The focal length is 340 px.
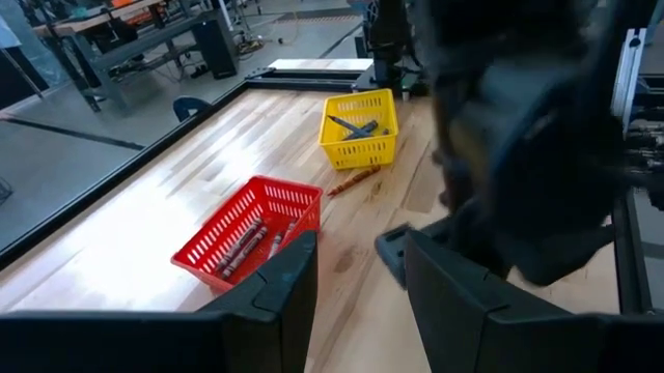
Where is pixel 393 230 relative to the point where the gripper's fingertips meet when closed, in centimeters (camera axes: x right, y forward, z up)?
(3.8, 16.1, -1.4)

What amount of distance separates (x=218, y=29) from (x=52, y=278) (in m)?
3.586

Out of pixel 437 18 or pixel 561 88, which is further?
pixel 437 18

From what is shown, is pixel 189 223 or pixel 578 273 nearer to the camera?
pixel 578 273

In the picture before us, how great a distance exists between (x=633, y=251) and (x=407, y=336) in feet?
0.787

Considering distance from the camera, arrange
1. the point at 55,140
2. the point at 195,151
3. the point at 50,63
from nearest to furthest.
the point at 195,151, the point at 55,140, the point at 50,63

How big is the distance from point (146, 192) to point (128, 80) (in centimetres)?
396.8

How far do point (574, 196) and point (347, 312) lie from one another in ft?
0.785

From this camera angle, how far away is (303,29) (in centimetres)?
448.4

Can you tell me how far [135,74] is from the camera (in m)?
3.733

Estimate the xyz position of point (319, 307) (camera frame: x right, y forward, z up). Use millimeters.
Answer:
(-16, 345, -121)

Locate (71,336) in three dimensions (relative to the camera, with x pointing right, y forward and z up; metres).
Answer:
(-0.027, 0.034, -0.015)

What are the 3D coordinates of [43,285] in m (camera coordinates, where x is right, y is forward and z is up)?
(-0.389, 0.445, -0.129)

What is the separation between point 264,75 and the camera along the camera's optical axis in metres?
0.866

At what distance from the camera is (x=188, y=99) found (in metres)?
0.761

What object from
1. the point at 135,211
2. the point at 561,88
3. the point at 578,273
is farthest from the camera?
the point at 135,211

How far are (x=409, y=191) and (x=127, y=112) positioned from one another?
378.5 centimetres

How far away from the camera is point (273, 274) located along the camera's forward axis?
0.239ft

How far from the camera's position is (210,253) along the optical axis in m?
0.397

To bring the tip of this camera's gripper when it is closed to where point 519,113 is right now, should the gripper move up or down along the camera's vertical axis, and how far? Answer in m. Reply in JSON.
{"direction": "up", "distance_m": 0.050}

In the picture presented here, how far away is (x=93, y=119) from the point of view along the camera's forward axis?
3.420 meters

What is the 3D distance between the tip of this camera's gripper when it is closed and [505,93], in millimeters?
96

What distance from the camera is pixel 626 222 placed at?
0.352 m

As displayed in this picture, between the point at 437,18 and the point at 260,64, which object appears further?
the point at 260,64

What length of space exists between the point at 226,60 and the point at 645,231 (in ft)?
12.773

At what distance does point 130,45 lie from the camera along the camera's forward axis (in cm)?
320.2

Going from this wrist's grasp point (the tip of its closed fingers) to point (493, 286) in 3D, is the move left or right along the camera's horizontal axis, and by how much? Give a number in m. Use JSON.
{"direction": "right", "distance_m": 0.022}
